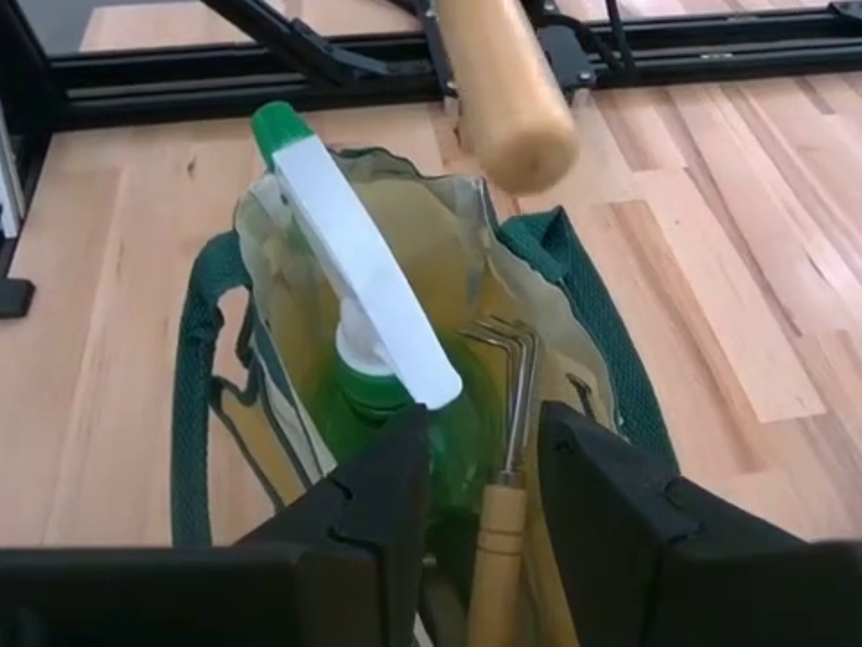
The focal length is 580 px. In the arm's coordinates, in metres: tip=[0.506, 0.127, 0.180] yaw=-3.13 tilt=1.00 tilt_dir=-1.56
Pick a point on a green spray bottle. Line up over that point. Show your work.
Green spray bottle: at (370, 342)
Where the gripper would land: (453, 618)
Offset right in the image ≈ -0.027 m
Offset up in the image ≈ 0.038 m
Image right, in the arm's axes = (cos(yaw), sin(yaw)) = (cos(-3.13), sin(-3.13)) = (-1.000, -0.012)
Image up, in the arm's axes = (-sin(yaw), cos(yaw)) = (0.012, -1.000)
Move = offset right × image right + offset up × image up = -0.027 × (-1.000, -0.012) + 0.038 × (0.012, -1.000) = (0.027, -0.038) m
New position = tip + move = (0.506, 0.127) + (0.027, -0.038) = (0.533, 0.089) m
Distance to move = √(0.027² + (-0.038)²) = 0.047 m
Lined up already (within 0.02 m)? 0.047 ≥ 0.02, so no
